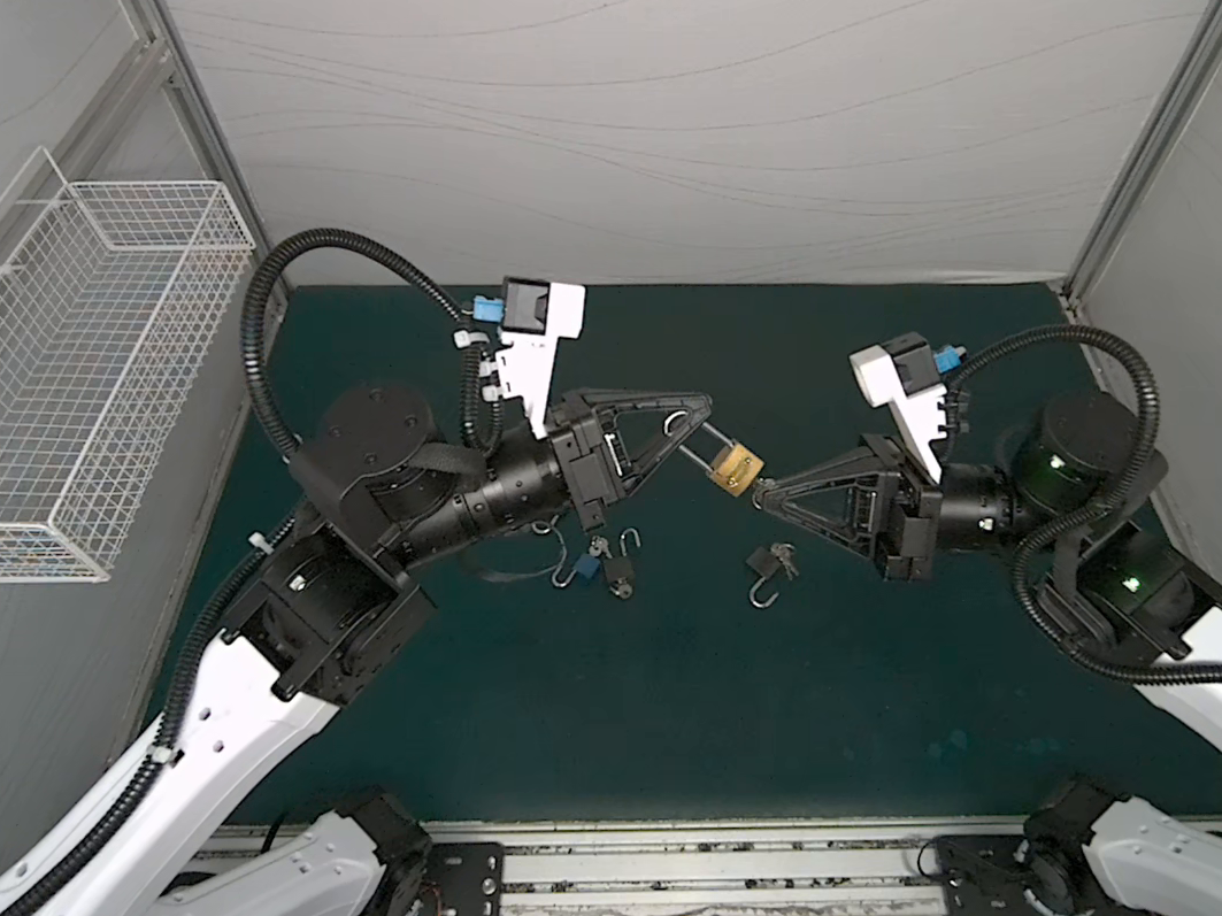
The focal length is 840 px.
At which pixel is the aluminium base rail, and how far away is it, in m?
(786, 884), 0.770 m
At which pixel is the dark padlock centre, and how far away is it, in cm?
(621, 583), 94.2 cm
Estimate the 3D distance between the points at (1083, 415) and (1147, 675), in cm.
15.8
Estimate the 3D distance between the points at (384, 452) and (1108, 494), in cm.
38.8
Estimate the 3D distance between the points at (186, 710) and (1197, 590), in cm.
56.9
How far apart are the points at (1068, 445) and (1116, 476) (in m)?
0.029
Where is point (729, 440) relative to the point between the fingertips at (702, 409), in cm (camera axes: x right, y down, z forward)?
1.8, 2.1, 1.1
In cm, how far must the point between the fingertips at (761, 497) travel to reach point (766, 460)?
3.0
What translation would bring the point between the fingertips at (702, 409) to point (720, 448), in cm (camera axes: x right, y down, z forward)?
1.2, 2.6, 1.4
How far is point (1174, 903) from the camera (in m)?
0.588
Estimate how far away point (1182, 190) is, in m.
1.063
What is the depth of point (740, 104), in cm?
103.5
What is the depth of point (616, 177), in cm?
111.8
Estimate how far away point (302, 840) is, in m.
0.609
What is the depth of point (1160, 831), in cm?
61.4
